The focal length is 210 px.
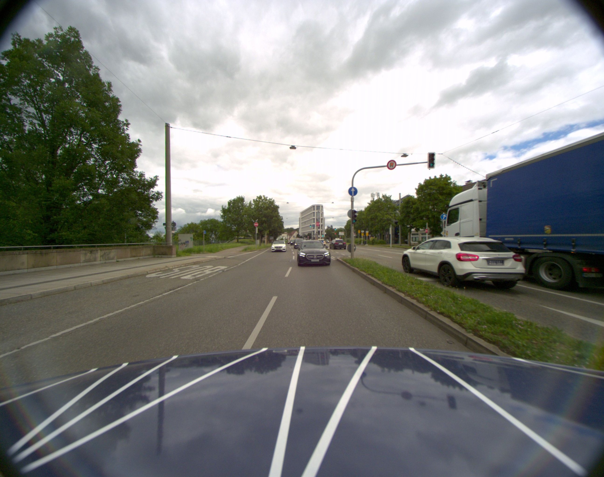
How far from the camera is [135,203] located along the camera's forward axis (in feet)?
52.1

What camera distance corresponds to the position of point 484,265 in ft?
16.5

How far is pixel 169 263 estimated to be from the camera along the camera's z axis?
13248 millimetres

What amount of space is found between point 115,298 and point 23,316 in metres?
1.64

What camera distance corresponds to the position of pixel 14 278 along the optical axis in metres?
8.16

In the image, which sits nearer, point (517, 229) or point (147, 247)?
point (517, 229)

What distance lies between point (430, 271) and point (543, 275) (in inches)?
109

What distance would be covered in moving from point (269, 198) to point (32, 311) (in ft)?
111

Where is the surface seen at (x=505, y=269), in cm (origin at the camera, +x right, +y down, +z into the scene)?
(445, 63, 467)

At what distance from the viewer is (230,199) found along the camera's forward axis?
195 ft

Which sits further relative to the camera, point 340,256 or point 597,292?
point 340,256

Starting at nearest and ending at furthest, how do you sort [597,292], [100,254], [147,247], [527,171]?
[597,292], [527,171], [100,254], [147,247]

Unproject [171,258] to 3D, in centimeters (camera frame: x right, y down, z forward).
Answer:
(-977, 130, 1572)

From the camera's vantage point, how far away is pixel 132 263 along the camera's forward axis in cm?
1310

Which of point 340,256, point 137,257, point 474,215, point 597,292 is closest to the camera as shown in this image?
point 597,292

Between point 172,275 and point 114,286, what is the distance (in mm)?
2281

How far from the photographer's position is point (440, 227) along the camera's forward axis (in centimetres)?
3263

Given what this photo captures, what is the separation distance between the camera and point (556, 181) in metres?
6.01

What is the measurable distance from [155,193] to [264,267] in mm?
11826

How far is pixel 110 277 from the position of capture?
338 inches

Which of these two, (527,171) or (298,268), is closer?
(527,171)

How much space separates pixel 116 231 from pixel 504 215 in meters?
23.8

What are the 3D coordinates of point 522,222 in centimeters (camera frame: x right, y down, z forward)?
(720, -61, 697)
